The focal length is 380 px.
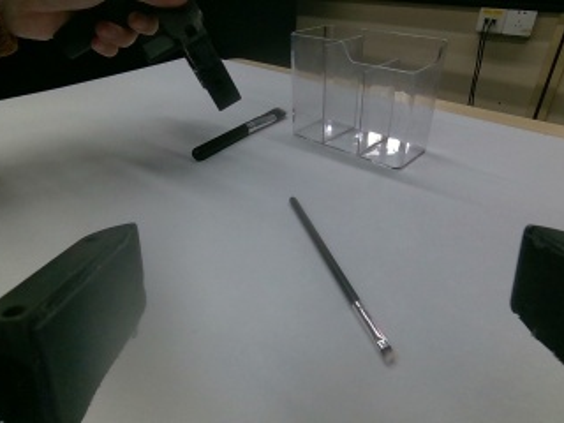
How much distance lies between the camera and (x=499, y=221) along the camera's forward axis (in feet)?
0.882

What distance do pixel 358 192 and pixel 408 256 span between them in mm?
79

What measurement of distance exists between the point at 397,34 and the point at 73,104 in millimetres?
408

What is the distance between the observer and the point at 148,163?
1.173 ft

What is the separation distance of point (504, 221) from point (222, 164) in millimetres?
233

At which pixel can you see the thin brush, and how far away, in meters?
[337,272], 0.227 meters

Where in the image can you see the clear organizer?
(369, 92)

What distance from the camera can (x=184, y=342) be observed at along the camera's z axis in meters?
0.194

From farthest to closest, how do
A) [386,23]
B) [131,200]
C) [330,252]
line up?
[386,23]
[131,200]
[330,252]

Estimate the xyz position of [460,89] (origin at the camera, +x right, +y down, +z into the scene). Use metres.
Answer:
(0.679, -0.466, 1.429)

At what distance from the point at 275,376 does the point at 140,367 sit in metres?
0.065

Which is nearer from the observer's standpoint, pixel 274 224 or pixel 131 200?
pixel 274 224

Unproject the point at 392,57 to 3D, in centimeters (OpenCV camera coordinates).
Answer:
(10.0, -14.1, 34.5)

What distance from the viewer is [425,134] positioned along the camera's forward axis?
1.139 feet

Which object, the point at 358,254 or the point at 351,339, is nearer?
the point at 351,339

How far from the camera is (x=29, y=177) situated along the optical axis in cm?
34.0

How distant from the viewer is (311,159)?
0.355 metres

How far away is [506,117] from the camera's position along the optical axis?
19.24 inches

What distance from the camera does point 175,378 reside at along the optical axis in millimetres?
178
